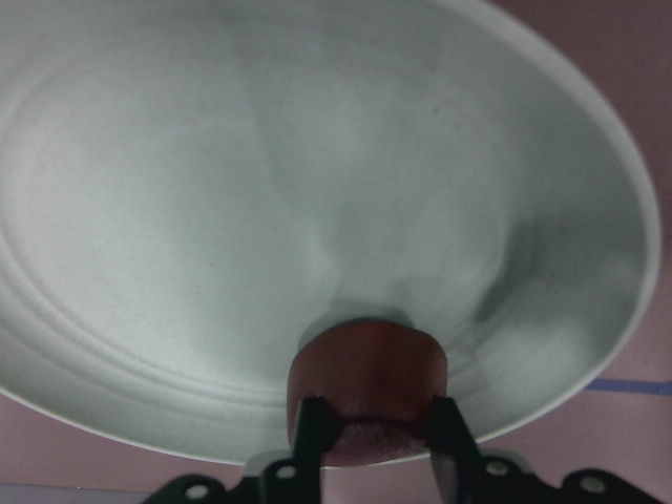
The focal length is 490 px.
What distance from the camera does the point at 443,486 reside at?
0.136m

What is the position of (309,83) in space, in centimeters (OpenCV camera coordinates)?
(-0.7, -3.5, 10.2)

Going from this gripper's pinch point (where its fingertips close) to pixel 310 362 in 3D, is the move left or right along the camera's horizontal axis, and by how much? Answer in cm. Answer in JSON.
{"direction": "left", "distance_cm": 2.2}

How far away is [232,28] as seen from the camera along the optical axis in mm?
92

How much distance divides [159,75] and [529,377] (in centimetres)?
13.9

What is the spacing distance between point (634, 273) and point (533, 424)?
0.145 m

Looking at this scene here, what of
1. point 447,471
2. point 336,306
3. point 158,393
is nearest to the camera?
point 447,471

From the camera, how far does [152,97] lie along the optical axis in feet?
0.347

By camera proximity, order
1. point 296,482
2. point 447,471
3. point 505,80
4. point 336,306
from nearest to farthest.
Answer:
1. point 505,80
2. point 296,482
3. point 447,471
4. point 336,306

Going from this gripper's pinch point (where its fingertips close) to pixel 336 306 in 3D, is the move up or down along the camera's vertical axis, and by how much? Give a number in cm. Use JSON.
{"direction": "up", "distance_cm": 4.0}

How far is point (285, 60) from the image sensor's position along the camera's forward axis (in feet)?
0.322

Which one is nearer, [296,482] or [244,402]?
[296,482]

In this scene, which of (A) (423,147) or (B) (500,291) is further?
(B) (500,291)

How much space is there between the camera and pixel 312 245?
140mm

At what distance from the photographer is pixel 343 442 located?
150 mm

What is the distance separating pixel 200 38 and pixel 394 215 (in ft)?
0.209

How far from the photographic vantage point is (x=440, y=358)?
16.5cm

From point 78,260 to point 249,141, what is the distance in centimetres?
7.3

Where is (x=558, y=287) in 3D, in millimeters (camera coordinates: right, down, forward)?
(60, 10, 134)

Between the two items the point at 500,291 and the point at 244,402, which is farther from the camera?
the point at 244,402

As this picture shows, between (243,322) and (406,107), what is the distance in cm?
9.7

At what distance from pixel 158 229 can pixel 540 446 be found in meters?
0.219

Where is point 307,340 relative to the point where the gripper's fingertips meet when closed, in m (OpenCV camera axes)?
(-0.024, -0.026, 0.015)

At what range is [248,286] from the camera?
0.154m

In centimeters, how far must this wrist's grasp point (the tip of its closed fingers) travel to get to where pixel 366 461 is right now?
1.1

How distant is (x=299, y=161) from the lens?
11.8cm

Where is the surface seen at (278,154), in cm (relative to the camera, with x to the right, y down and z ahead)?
(-1.5, -2.3, 11.7)
